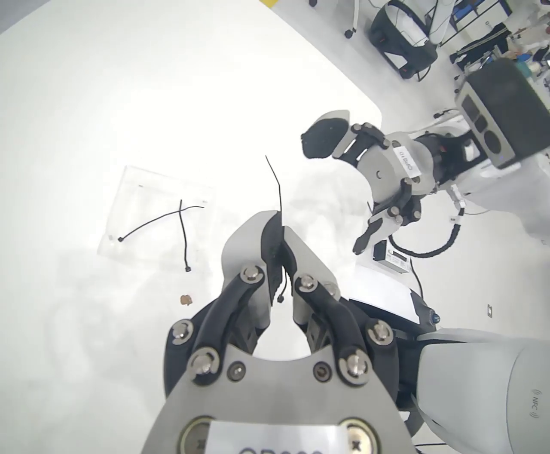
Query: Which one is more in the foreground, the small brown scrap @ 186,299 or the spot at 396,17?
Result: the small brown scrap @ 186,299
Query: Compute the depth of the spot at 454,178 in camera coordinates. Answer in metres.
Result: around 0.214 metres
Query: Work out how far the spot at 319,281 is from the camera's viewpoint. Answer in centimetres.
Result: around 9.1 centimetres
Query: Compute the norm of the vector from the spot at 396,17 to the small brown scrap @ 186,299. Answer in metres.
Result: around 2.557 metres
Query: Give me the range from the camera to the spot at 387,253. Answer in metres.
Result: around 1.236 metres
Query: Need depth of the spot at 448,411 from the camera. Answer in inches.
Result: around 13.3 inches
